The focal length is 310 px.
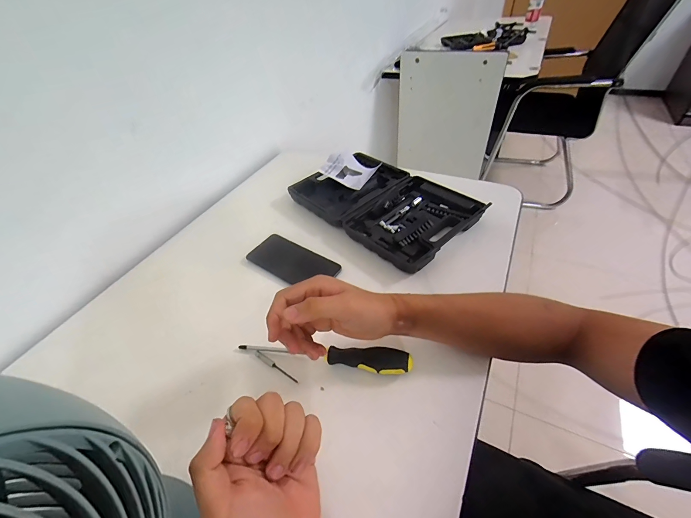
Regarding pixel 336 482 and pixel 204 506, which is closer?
pixel 204 506

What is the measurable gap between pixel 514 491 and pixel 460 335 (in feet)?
1.083

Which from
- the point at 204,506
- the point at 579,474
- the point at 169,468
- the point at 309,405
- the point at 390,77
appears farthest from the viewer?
the point at 390,77

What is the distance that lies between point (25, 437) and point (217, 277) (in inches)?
17.83

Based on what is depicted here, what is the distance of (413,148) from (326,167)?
860 millimetres

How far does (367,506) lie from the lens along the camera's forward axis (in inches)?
11.91

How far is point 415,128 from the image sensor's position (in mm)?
1346

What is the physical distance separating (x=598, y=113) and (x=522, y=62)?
0.446 m

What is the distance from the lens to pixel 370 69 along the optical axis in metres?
1.232

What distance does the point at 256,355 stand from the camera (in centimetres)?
42.3

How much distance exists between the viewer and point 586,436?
0.914 meters

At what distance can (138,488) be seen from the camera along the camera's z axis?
0.147 meters

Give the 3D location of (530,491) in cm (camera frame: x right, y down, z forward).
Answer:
(28.9, 36.3, 48.8)

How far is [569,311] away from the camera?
14.75 inches

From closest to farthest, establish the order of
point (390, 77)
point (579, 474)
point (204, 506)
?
point (204, 506) < point (579, 474) < point (390, 77)

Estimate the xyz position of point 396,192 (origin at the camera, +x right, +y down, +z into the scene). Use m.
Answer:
(0.099, -0.128, 0.607)

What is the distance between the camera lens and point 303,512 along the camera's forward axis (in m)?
0.244

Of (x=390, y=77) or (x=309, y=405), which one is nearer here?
(x=309, y=405)

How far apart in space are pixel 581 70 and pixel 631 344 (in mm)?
1834

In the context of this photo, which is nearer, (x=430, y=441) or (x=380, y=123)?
(x=430, y=441)

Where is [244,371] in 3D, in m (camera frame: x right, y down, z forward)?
(-0.132, 0.146, 0.408)

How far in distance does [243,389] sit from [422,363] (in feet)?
0.738

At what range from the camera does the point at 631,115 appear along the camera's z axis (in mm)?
1717
